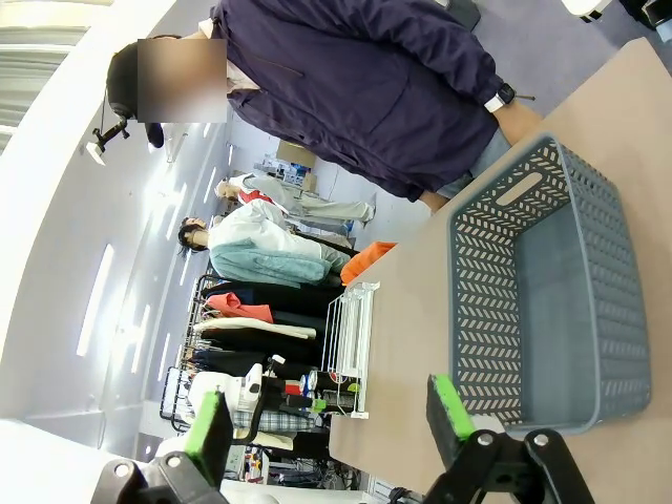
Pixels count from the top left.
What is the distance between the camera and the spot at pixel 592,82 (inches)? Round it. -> Roughly 17 inches
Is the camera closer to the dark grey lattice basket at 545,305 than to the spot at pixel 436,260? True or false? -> True
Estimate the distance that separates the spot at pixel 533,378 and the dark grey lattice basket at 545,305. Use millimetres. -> Roughly 102 millimetres
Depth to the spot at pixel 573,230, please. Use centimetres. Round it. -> Roughly 44 centimetres
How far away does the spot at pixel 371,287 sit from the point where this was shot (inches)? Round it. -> Roughly 45 inches
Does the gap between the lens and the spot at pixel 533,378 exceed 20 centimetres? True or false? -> True
